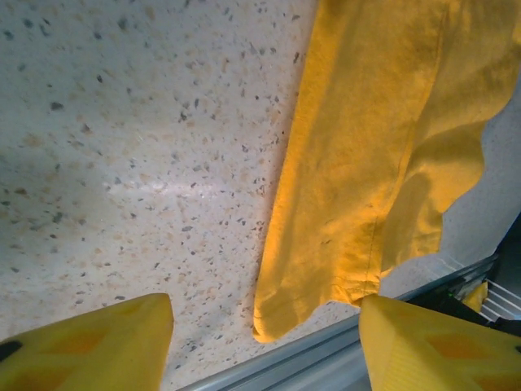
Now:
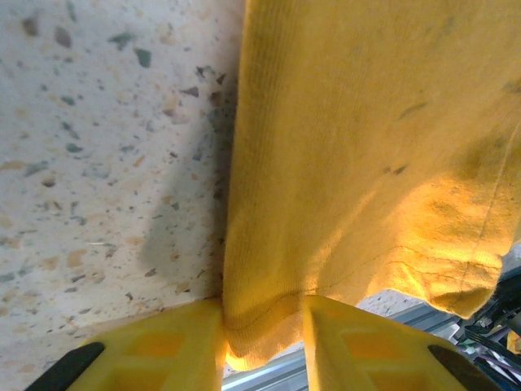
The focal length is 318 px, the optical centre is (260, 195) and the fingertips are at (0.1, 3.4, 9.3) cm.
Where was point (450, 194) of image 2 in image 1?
[353, 249]
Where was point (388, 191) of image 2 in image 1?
[325, 251]
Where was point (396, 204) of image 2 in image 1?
[329, 256]
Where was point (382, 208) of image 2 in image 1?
[322, 258]
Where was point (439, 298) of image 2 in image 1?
[355, 301]
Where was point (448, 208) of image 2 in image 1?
[353, 256]
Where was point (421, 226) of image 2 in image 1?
[342, 265]
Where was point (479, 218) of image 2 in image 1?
[366, 260]
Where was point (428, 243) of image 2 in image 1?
[346, 273]
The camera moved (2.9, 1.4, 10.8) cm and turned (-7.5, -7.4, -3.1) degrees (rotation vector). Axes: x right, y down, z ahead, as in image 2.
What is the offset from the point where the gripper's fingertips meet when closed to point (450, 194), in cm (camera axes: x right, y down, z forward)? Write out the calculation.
Match in image 1: (353, 249)
Lens distortion: small
Without the rotation = (353, 249) rotated by (7.5, 7.4, 3.1) degrees = (396, 215)
Shift in x = 396 − 450 = -54 px
Pixels from centre = 396 − 260 = 136 px
Depth = (focal length × move right − pixels from centre × move ahead) / shift = (318 × 2.9 − 136 × 10.8) / (-54) = (922.2 − 1468.8) / (-54) = -546.6 / (-54) = 10.1 cm
Right of the camera = (x − centre x) × depth / focal length = (450 − 260) × 10.1 / 318 = 6.0 cm
Down from the camera = (y − centre y) × depth / focal length = (194 − 195) × 10.1 / 318 = 0.0 cm
Offset = (right, down, depth) − fingertips = (6.0, 0.0, 10.1) − (0.1, 3.4, 9.3) = (5.9, -3.4, 0.8) cm
Between the fingers? no
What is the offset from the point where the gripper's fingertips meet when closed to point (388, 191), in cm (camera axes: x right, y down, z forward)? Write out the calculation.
Match in image 1: (325, 251)
Lens distortion: small
Without the rotation = (325, 251) rotated by (7.5, 7.4, 3.1) degrees = (366, 215)
Shift in y = 215 − 191 = 24 px
Pixels from centre = 215 − 195 = 20 px
Depth = (focal length × move down − pixels from centre × move ahead) / shift = (318 × 1.4 − 20 × 10.8) / 24 = (445.2 − 216) / 24 = 229.2 / 24 = 9.5 cm
Right of the camera = (x − centre x) × depth / focal length = (388 − 260) × 9.5 / 318 = 3.8 cm
Down from the camera = (y − centre y) × depth / focal length = (191 − 195) × 9.5 / 318 = -0.1 cm
Offset = (right, down, depth) − fingertips = (3.8, -0.1, 9.5) − (0.1, 3.4, 9.3) = (3.7, -3.5, 0.2) cm
Between the fingers? no
